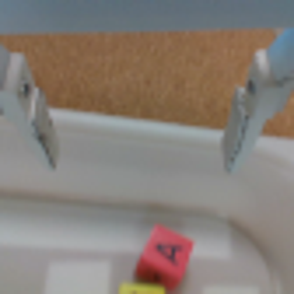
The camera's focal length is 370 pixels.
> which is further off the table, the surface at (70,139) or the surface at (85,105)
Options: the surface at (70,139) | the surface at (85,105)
the surface at (70,139)
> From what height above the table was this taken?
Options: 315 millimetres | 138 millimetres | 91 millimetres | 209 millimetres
315 millimetres
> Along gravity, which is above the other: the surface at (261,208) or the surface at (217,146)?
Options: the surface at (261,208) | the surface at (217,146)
the surface at (217,146)
